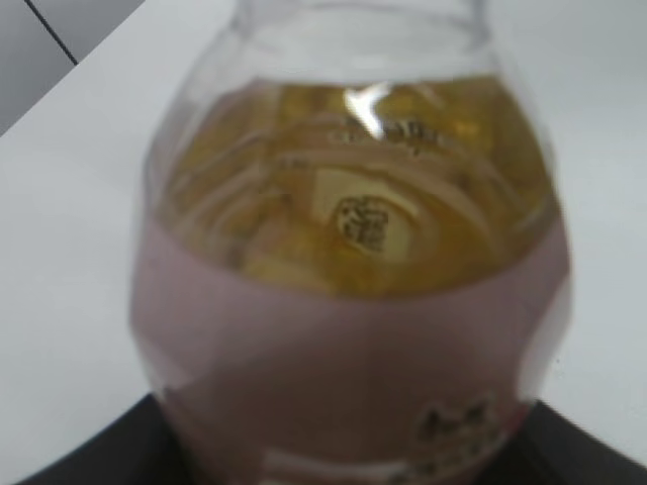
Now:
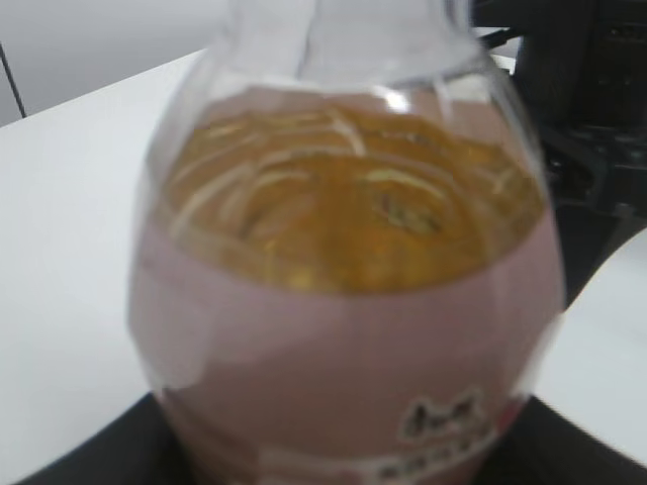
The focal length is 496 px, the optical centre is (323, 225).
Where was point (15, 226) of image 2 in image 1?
[111, 175]
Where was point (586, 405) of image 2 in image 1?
out of view
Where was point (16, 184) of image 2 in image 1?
[96, 135]
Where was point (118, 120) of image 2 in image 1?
[160, 44]
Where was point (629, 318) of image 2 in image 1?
out of view
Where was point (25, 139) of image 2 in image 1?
[87, 89]
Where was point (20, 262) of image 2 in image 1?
[127, 206]
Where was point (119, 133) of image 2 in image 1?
[166, 58]
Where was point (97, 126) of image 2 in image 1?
[144, 56]
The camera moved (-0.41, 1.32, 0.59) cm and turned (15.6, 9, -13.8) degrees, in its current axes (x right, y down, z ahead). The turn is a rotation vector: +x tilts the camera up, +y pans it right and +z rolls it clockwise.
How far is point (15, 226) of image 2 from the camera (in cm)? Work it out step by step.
Match in image 1: (111, 175)
Lens distortion: small
Corrected for the turn = (111, 175) rotated by (-15.6, -9, 13.8) degrees = (16, 248)
Disparity in y = 248 - 226 = 22 px
Pixels from centre = 248 - 225 = 23 px
Depth = (focal length * move down - pixels from centre * move ahead) / disparity = (496 * 1.32 - 23 * 0.59) / 22 = (654.72 - 13.57) / 22 = 641.15 / 22 = 29.1 cm
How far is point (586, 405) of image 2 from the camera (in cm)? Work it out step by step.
Match in image 1: out of view, so can't triangulate
Depth by eye: about 21.1 cm
